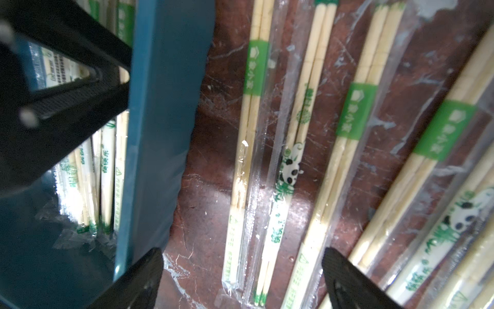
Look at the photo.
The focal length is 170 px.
What planar nudge makes the fingers point straight at the green label seen at x=359, y=102 (centimeters)? Reply in plain English.
In its own frame, the gripper should go toward the green label seen at x=359, y=102 by 6.0 centimetres right and 7.1 centimetres up.

If we only count the gripper's forward direction, how far is the green label seen at x=359, y=102 from the fingertips (centimeters)? Reply in plain English.
In the pointing direction, the distance still to close between the jaws and the green label seen at x=359, y=102 is 2.9 centimetres.

